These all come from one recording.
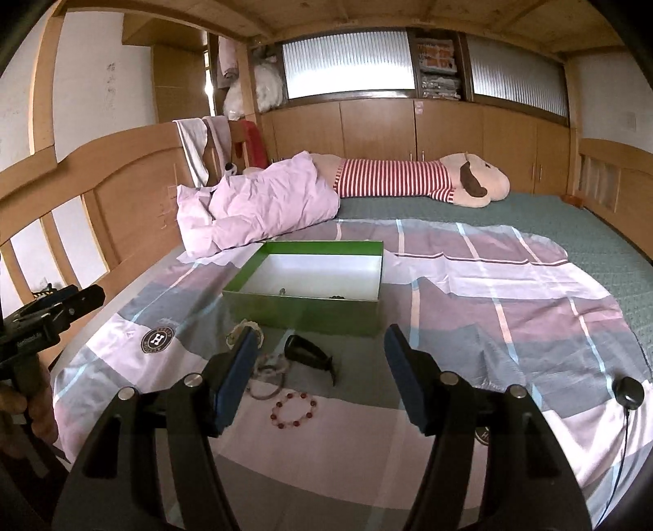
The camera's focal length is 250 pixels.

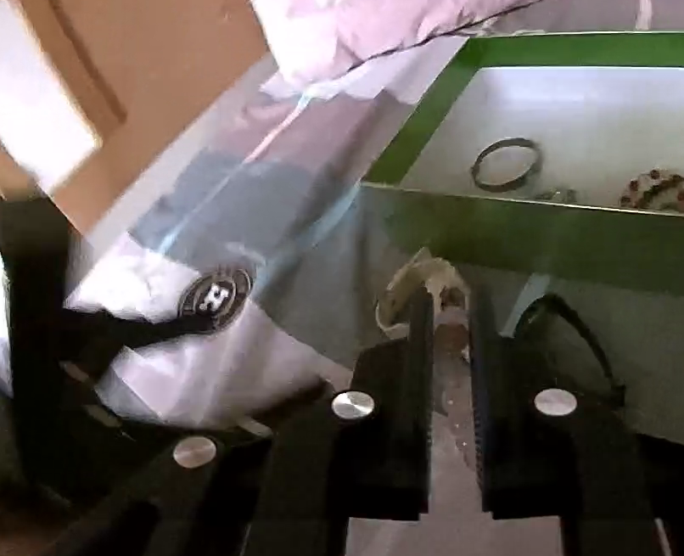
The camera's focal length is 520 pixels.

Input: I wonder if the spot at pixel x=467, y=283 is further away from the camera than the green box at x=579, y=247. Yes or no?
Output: yes
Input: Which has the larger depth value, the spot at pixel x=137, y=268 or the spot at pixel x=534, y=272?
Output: The spot at pixel x=137, y=268 is the farther one.
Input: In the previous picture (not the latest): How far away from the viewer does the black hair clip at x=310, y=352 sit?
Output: The camera is 354 millimeters from the black hair clip at x=310, y=352.
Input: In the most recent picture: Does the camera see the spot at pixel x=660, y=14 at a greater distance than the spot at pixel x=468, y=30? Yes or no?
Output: no
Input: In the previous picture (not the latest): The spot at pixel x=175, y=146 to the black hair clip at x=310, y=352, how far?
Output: I'd say 808 millimeters.
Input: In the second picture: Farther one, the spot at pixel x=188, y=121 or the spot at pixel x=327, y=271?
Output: Looks like the spot at pixel x=188, y=121.
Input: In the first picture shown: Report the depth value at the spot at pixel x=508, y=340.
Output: 317 millimeters from the camera.
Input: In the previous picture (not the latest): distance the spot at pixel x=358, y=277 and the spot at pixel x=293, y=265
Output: roughly 156 millimeters
